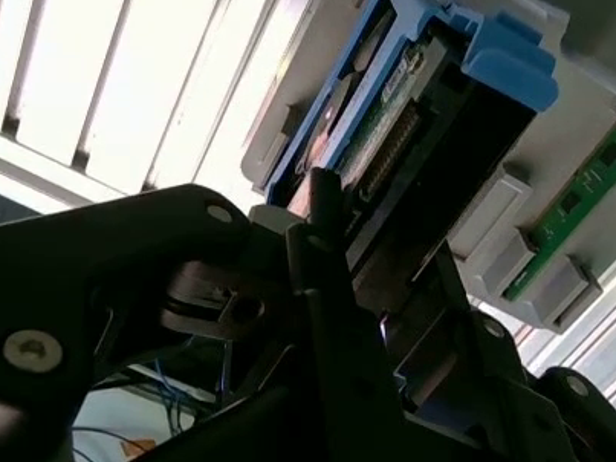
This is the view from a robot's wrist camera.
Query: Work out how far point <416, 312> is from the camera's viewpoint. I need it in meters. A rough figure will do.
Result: About 0.13 m
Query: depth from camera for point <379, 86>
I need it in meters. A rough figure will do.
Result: About 0.17 m
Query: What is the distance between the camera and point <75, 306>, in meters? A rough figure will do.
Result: About 0.08 m
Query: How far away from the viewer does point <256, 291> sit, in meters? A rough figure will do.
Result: About 0.11 m
